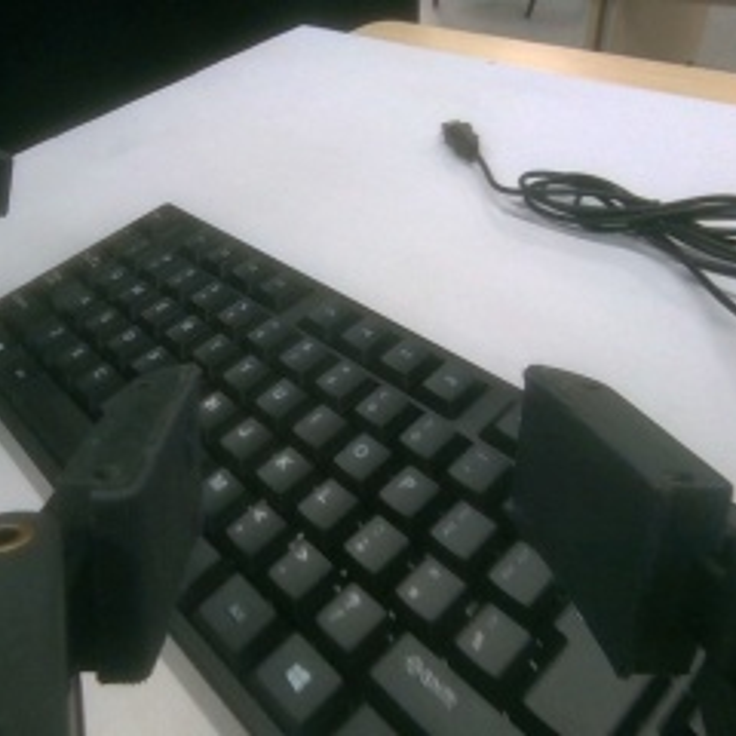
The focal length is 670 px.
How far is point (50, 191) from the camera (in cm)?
41.3
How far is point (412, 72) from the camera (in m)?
0.48
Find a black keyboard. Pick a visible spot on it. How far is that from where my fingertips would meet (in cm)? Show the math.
Where the fingertips would meet: at (352, 407), depth: about 11.2 cm
Black keyboard: at (375, 621), depth: about 16.5 cm
Forward = object depth - fingertip depth = 16.5 - 11.2 = 5.3 cm
Right of the fingertips: about 1.0 cm
Down from the fingertips: about 5.6 cm
Distance = sqrt(forward^2 + right^2 + down^2) = sqrt(5.3^2 + 1.0^2 + 5.6^2) = 7.8 cm
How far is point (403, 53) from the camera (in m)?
0.51
